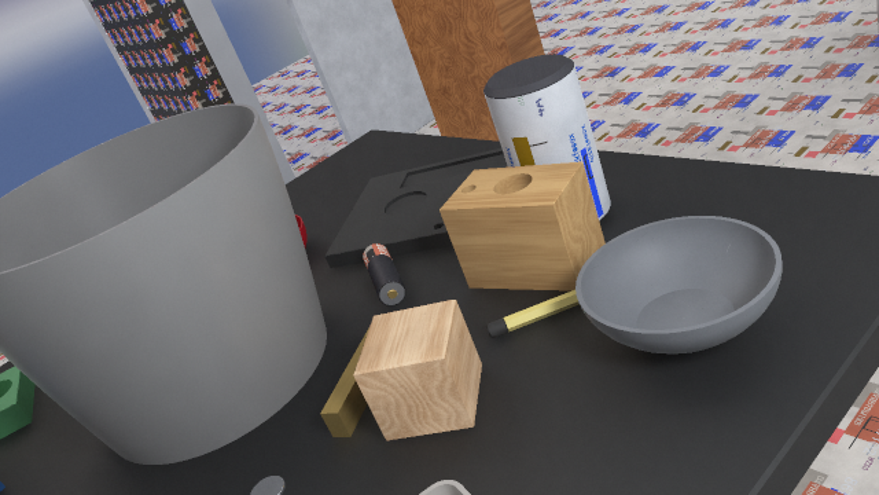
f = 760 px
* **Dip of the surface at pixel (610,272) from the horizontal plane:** 59°
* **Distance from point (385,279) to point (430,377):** 162 mm
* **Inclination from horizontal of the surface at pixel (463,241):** 90°
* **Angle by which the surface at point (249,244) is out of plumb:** 8°
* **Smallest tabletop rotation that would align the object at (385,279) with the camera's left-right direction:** 75°
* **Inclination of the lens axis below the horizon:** 28°
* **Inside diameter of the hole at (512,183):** 28 mm
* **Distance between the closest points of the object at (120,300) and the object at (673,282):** 185 mm
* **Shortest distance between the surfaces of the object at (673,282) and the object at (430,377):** 69 mm
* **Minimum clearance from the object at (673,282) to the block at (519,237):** 29 mm
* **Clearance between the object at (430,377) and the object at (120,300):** 66 mm
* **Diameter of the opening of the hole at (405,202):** 41 mm
